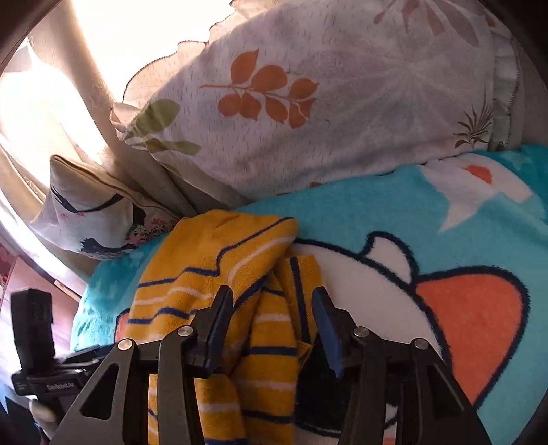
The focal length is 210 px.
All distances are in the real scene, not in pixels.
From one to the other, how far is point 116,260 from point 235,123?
1.567ft

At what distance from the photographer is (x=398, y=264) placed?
5.83 inches

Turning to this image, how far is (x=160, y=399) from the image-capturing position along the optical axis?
0.132 ft

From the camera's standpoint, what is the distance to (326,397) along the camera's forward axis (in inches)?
4.28

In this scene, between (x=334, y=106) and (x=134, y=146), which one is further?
(x=134, y=146)

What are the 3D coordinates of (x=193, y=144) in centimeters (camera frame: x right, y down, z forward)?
(-8.1, -9.4, 19.5)

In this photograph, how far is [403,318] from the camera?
122mm

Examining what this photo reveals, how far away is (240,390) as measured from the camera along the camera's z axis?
0.313 ft

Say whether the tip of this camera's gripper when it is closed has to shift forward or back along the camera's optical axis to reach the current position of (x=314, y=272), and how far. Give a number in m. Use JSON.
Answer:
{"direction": "forward", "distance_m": 0.025}

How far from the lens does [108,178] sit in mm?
256

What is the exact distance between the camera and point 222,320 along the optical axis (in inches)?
3.52

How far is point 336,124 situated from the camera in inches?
6.20

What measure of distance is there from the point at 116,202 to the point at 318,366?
349mm

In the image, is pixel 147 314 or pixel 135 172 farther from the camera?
pixel 135 172

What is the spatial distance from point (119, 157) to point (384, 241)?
1.249 ft

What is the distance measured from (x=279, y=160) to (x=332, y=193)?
0.215ft

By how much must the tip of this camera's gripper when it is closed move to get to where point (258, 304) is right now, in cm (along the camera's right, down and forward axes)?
(-0.9, 0.8, 0.2)

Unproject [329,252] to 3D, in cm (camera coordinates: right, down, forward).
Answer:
(5.3, 1.6, 18.7)

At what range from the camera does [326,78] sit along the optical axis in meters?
0.12

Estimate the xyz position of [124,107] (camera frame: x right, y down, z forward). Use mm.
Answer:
(-169, -147, 164)

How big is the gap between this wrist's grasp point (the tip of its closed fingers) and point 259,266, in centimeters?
2.2

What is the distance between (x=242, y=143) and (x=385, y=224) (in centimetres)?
15.5

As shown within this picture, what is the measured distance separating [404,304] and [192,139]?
24.2 cm

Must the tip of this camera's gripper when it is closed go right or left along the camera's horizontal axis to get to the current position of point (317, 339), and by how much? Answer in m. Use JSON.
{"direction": "right", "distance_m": 0.030}

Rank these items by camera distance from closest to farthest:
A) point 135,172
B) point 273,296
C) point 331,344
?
point 331,344
point 273,296
point 135,172

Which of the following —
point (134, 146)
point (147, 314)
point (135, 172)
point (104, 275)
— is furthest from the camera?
point (104, 275)
